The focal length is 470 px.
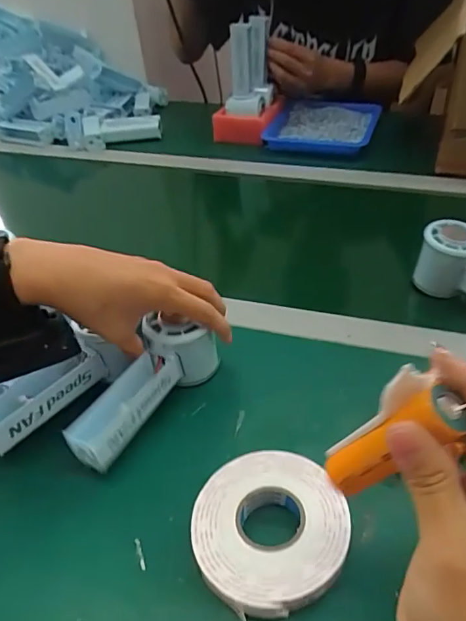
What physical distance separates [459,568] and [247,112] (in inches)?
32.75

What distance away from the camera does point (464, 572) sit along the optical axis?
14.5 centimetres

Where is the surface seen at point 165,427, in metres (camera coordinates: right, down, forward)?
(-0.054, 0.095, 0.373)

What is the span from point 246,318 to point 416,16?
854 mm

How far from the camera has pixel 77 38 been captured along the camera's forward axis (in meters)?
1.048

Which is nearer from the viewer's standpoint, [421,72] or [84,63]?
[421,72]

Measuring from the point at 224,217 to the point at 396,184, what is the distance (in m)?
0.558

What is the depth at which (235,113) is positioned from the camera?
34.10 inches

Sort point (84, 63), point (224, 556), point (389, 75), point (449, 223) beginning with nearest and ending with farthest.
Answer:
point (224, 556), point (449, 223), point (389, 75), point (84, 63)

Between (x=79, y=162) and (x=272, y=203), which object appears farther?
(x=272, y=203)

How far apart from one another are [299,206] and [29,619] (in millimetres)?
994

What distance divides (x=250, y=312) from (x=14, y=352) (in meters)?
0.236

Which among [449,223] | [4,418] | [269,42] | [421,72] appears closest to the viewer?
[4,418]

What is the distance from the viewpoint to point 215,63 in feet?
3.597

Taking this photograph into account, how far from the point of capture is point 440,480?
6.36 inches

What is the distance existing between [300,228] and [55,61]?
62.2 centimetres

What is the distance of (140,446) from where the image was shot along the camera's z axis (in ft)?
1.184

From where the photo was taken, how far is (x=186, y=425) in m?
0.371

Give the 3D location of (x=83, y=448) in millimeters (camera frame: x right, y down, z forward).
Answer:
(-102, 95, 318)

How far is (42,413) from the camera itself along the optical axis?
35.9 centimetres

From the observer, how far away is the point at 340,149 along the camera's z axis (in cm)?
76.5

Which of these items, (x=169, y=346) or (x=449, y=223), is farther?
(x=449, y=223)

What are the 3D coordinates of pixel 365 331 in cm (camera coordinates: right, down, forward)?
(12.4, 2.1, 42.8)
